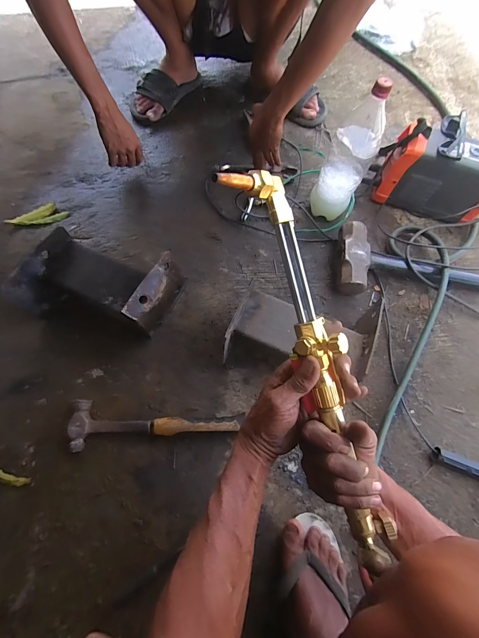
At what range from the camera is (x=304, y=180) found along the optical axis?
79.9 centimetres

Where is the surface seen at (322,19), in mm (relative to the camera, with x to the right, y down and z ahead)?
(136, -492, 512)

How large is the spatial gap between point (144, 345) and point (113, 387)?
0.100 metres

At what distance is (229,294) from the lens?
27.26 inches

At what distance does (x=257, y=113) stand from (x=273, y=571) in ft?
2.776

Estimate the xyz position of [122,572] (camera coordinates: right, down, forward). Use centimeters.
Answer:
(-18.9, 41.2, 50.5)

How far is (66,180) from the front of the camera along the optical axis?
794 millimetres

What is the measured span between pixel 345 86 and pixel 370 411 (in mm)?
948

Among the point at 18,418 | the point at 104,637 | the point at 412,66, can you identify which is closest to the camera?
the point at 104,637

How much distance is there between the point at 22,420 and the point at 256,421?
19.16 inches

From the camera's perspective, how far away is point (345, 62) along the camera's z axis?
1.006m

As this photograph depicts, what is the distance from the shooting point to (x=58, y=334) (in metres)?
0.636

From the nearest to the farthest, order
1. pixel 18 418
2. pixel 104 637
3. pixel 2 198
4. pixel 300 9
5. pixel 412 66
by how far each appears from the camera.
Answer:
pixel 104 637 < pixel 18 418 < pixel 300 9 < pixel 2 198 < pixel 412 66

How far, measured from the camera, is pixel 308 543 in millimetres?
493

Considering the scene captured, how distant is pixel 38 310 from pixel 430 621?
27.72 inches

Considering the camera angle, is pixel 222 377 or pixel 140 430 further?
pixel 222 377

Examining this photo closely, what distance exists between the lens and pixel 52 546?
0.502 m

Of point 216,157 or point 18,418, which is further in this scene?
point 216,157

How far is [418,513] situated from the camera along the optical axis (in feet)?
1.204

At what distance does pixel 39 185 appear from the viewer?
785mm

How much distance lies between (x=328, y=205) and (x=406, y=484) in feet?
1.923

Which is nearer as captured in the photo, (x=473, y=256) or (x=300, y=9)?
(x=300, y=9)

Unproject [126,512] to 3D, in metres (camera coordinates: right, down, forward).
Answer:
(-0.193, 0.330, 0.533)
